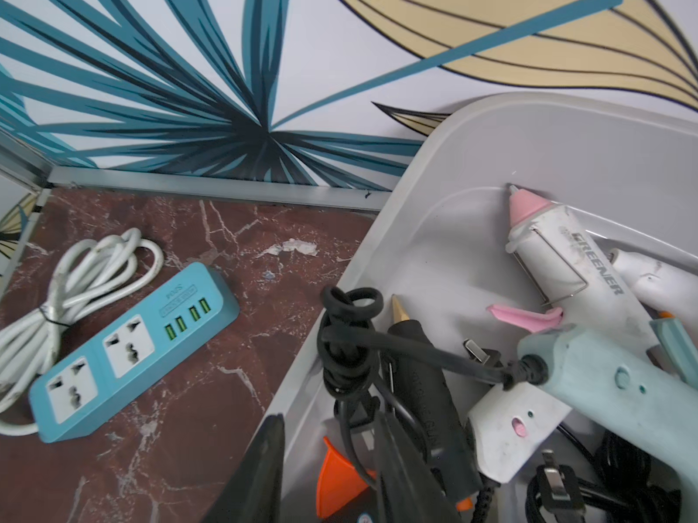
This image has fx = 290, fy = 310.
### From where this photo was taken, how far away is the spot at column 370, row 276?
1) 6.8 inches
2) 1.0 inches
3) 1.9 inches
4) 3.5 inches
1) 6.8 inches

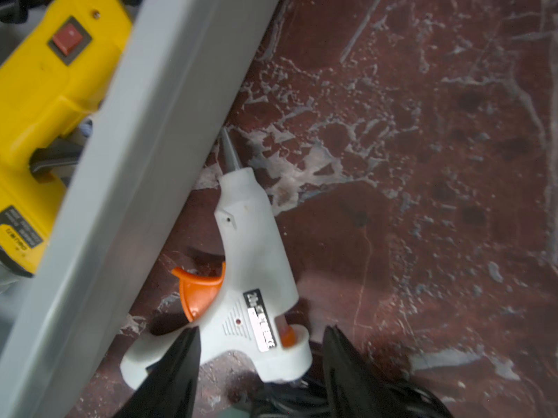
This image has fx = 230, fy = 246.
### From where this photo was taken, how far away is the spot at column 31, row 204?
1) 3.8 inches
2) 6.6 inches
1) 3.8 inches

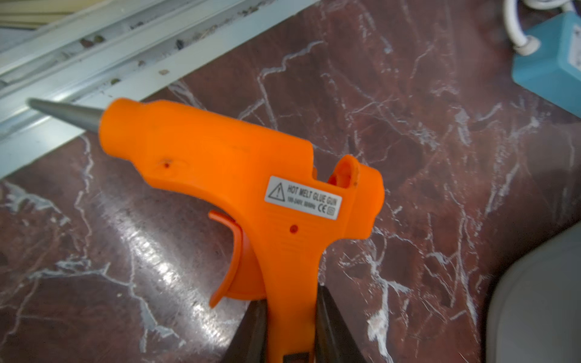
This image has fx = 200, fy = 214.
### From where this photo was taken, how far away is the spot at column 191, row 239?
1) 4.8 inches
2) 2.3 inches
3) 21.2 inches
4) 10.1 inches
1) 4.8 inches

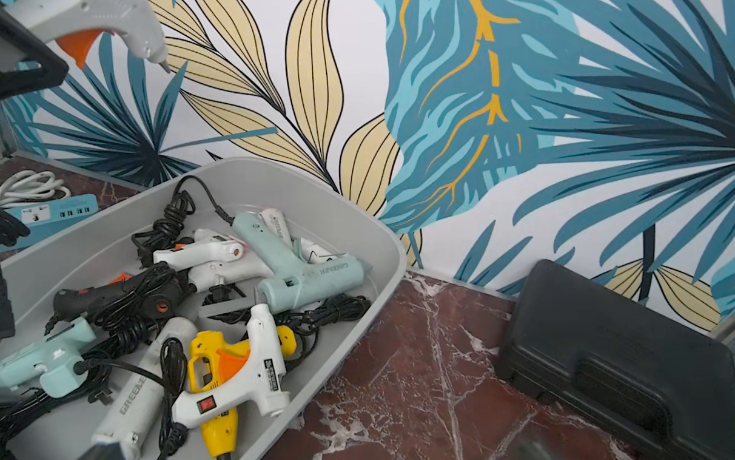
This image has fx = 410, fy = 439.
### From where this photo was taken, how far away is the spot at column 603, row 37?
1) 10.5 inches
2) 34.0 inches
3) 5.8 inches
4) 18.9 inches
4) 18.9 inches

